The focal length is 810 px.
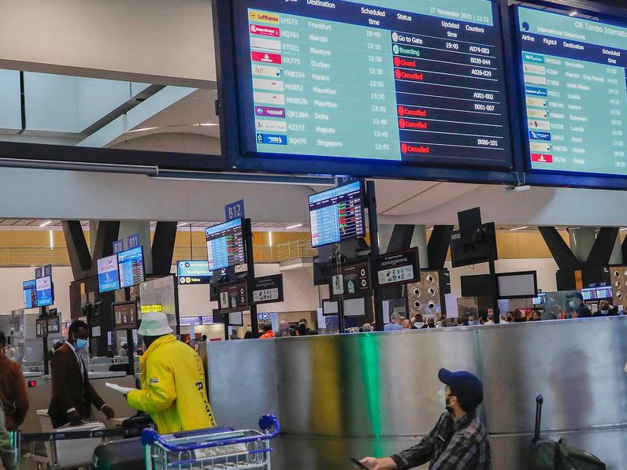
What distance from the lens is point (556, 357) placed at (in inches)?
206

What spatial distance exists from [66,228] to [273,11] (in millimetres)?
14054

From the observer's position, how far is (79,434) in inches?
237

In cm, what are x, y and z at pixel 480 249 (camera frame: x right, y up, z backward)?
(133, -12, -650)

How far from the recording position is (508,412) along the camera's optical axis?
5160 millimetres

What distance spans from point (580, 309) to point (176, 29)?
627 cm

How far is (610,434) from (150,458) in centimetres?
341

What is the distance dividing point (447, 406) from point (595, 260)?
1965 cm

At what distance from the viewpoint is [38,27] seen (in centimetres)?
756

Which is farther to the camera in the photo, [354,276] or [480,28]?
[354,276]

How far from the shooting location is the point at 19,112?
12.5 meters

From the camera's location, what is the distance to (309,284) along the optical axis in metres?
29.6

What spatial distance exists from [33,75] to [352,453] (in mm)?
9572

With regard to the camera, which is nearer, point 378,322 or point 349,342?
point 349,342

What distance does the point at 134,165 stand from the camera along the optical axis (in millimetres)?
4595

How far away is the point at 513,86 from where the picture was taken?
5.18 meters

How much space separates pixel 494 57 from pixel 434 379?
2078 mm

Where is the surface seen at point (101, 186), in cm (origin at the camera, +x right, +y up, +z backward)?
(-355, 80, -1360)

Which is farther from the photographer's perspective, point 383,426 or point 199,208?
point 199,208

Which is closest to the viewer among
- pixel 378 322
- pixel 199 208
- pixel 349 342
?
pixel 349 342

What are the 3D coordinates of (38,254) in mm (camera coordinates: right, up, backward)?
(-8978, -646, -26534)

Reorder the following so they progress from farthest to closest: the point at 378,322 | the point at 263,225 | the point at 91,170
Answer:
the point at 263,225 > the point at 378,322 > the point at 91,170

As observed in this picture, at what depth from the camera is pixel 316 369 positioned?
5.56 metres
